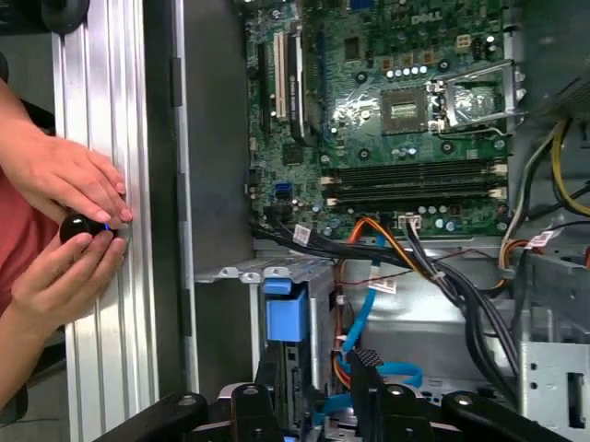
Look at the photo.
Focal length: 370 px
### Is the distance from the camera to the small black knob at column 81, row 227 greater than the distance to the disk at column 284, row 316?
Yes

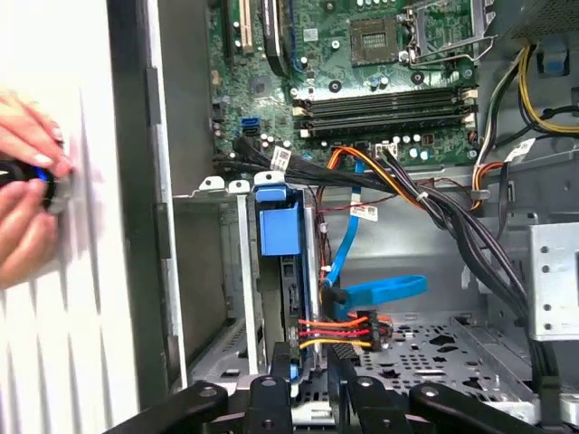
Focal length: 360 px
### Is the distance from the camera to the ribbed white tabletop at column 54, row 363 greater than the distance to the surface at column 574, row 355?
Yes

